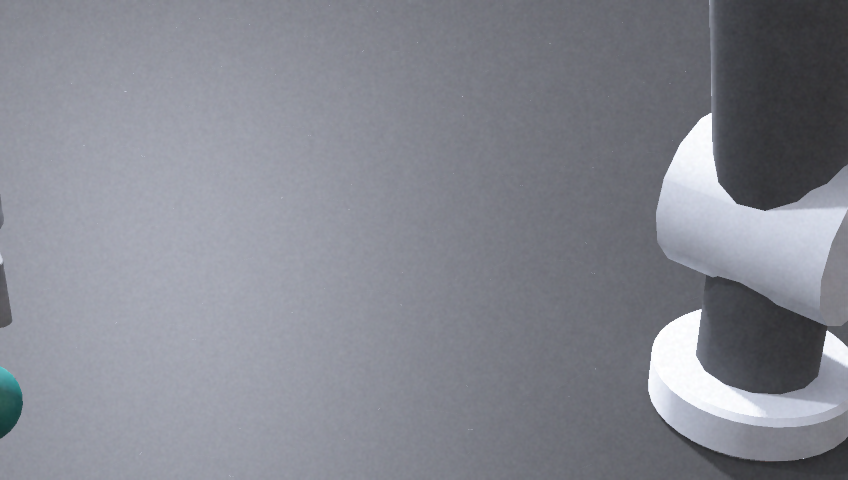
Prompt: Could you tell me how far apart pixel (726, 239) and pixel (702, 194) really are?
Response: about 1.2 inches

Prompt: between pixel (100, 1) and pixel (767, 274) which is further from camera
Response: pixel (100, 1)

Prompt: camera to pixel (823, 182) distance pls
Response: about 29.1 inches

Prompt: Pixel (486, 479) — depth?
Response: about 31.5 inches

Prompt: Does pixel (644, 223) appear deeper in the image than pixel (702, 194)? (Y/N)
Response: Y

